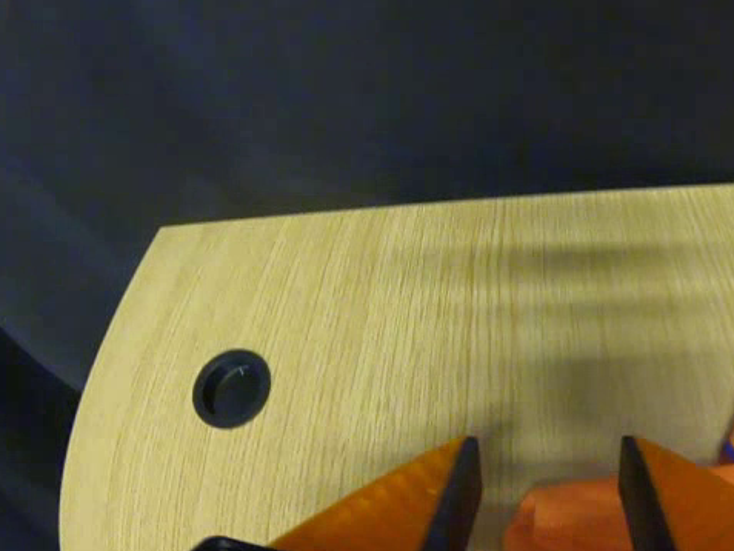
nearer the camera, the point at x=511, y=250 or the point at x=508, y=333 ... The point at x=508, y=333
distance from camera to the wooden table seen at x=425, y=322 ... 287 mm
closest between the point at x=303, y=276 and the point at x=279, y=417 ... The point at x=279, y=417
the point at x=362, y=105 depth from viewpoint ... 298 mm
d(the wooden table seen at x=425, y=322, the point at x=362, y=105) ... 157 mm
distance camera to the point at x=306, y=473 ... 249 mm
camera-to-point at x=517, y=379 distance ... 240 mm
